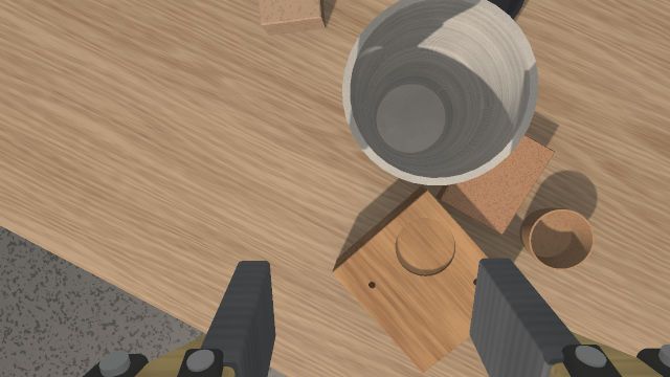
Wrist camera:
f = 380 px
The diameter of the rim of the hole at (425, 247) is 0.036 meters.
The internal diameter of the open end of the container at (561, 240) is 0.036 meters.
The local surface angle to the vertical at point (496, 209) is 90 deg.
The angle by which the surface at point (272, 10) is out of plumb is 90 deg.
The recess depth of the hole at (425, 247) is 0.003 meters.
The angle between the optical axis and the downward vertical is 7 deg.
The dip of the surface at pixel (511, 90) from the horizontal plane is 84 deg.
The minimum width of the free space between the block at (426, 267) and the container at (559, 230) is 0.021 meters.
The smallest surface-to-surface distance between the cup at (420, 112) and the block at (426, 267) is 0.017 meters.
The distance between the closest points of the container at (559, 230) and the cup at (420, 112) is 0.072 meters.
